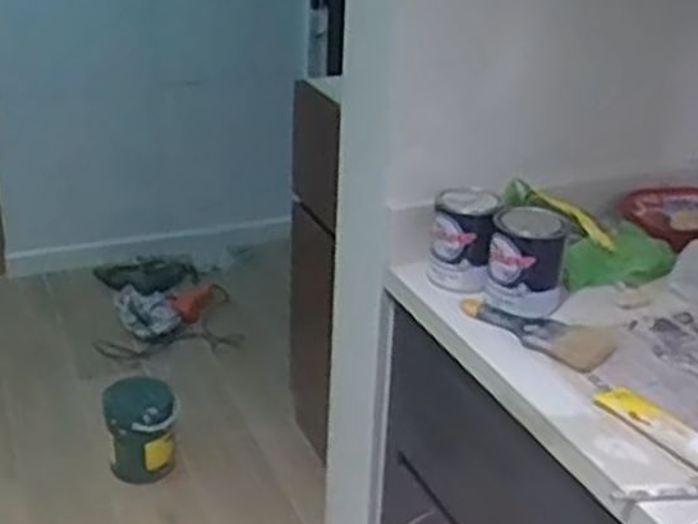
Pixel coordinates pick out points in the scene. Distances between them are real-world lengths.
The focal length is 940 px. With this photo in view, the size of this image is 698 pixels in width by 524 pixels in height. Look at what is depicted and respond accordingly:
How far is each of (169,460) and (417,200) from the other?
1.20 metres

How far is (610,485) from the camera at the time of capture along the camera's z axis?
105.3 centimetres

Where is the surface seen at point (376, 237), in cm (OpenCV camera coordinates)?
(4.6, -4.2, 159.3)

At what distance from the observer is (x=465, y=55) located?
1.84 metres

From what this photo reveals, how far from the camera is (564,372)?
4.185 ft

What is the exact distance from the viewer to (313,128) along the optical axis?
91.20 inches

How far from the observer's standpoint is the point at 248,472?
2.51m

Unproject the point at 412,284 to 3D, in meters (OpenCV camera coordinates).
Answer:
(0.100, 0.036, 1.498)

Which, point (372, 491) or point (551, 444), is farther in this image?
point (372, 491)

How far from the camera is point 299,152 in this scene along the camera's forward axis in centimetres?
242.4

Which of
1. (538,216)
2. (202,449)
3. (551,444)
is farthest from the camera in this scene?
(202,449)

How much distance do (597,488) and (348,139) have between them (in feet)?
2.71

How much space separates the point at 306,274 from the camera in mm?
2400

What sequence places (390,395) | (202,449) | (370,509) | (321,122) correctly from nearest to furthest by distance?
(390,395), (370,509), (321,122), (202,449)

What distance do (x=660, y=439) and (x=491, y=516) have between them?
36.2 cm

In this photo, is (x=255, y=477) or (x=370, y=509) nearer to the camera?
(x=370, y=509)

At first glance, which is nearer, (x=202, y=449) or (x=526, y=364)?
(x=526, y=364)

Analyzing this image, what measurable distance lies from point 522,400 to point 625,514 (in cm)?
21.6

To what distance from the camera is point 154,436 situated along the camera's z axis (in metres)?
2.35

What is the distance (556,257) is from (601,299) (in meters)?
0.10

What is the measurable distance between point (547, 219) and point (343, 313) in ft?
1.63

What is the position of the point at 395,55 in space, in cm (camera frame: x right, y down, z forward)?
(8.4, -37.3, 169.7)

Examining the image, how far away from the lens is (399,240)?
5.025 feet
